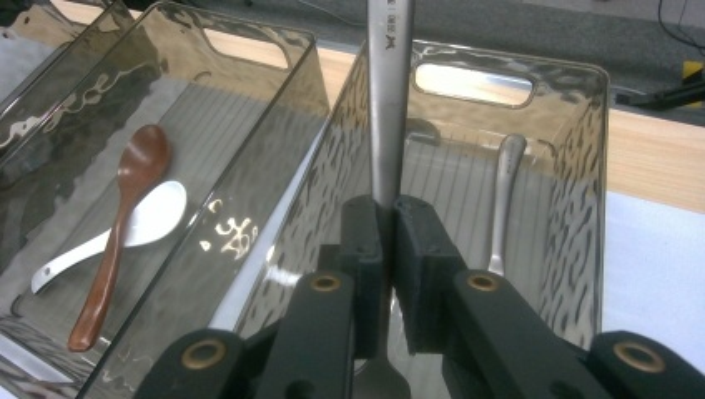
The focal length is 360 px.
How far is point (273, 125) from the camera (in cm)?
24.0
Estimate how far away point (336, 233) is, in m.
0.264
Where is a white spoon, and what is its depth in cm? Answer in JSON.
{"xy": [157, 213], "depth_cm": 26.7}
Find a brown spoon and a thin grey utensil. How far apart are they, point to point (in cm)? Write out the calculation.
Brown spoon: at (145, 158), depth ≈ 29.2 cm
Thin grey utensil: at (512, 145), depth ≈ 27.8 cm
Difference in the image plane ≈ 29.2 cm
Depth difference = 29.2 − 27.8 = 1.4 cm
Total distance = √(difference in the image plane² + depth difference²) = √(29.2² + 1.4²) = 29.2 cm
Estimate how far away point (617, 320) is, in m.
0.219
